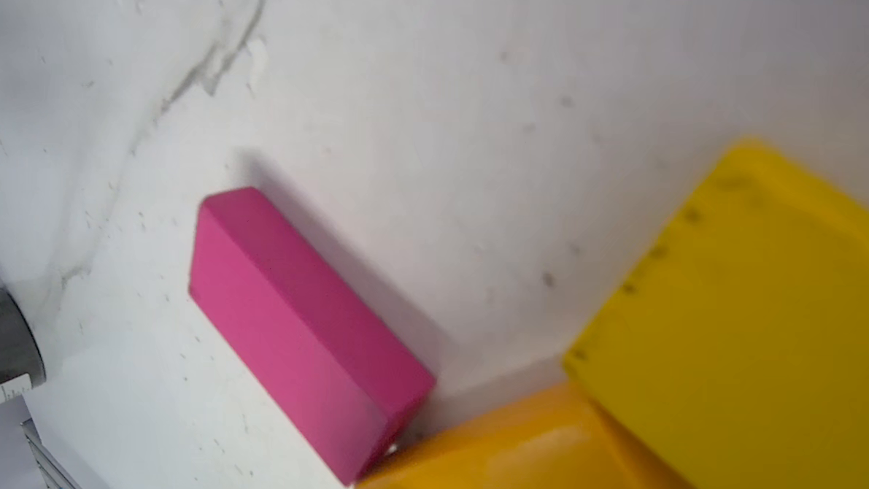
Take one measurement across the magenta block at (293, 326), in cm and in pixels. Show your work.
True span ≈ 2.9 cm
Opposite edges: (249, 368), (344, 280)
Apparent span = √((344 - 249)² + (368 - 280)²) = 129 px
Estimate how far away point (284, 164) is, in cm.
10.4
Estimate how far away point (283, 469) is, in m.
0.156
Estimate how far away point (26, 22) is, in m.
0.162
